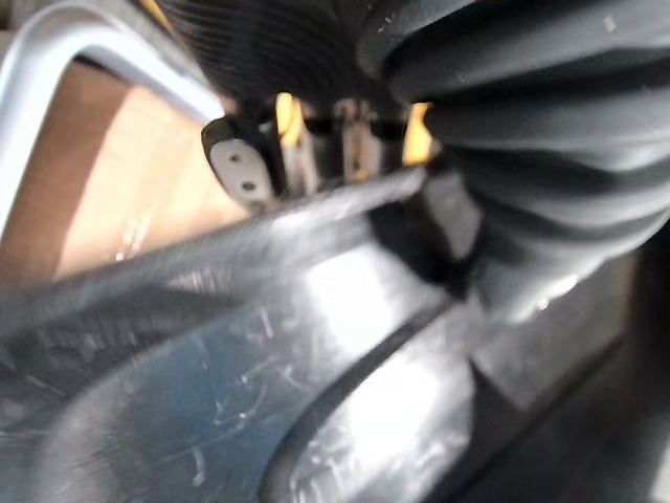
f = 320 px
**Question:** depth of the surface at (210, 316)
Use a full sentence.
**Answer:** From the look of it, the surface at (210, 316) is 3.8 in from the camera.

**Question:** Relative to the camera, is the surface at (153, 421) nearer than the surface at (295, 35)? Answer yes or no.
**Answer:** no

**Question:** If I drew a straight line from the surface at (295, 35) to the surface at (135, 332), how long would it be? Use a full sentence.
**Answer:** Taking depth into account, the surface at (295, 35) and the surface at (135, 332) are 3.3 in apart.

**Question:** For this image, determine the depth of the surface at (179, 272). Use a full sentence.
**Answer:** The distance between the lens and the surface at (179, 272) is 3.5 in.

**Question:** Quick one: depth of the surface at (572, 267)? Use a full sentence.
**Answer:** The depth of the surface at (572, 267) is 3.1 in.

**Question:** In this picture, how far from the camera is the surface at (271, 106)? Use a full sentence.
**Answer:** The surface at (271, 106) is at a depth of 3.7 in.

